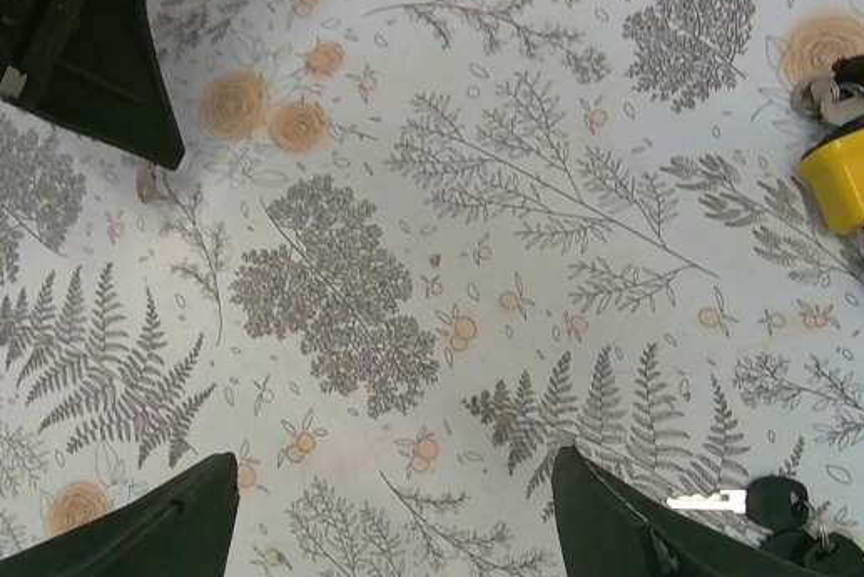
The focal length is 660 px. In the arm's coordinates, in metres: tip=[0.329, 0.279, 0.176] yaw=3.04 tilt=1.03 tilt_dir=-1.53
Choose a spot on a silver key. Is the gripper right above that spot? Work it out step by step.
Silver key: at (729, 500)
Where the gripper would land: (479, 473)
Error right in the picture ≈ 0.107 m
Error up in the picture ≈ -0.012 m
Picture right, in the arm's axes = (cos(yaw), sin(yaw)) = (cos(3.04), sin(3.04)) = (-0.995, 0.101)
Picture up, in the arm's axes = (-sin(yaw), cos(yaw)) = (-0.101, -0.995)
Move = error right × picture right + error up × picture up = 0.107 × (-0.995, 0.101) + (-0.012) × (-0.101, -0.995) = (-0.105, 0.023) m
Target = tip + move = (0.329, 0.279) + (-0.105, 0.023) = (0.224, 0.302) m
Length of the move = √((-0.105)² + 0.023²) = 0.107 m
Lined up (within 0.02 m)? 0.107 ≥ 0.02, so no
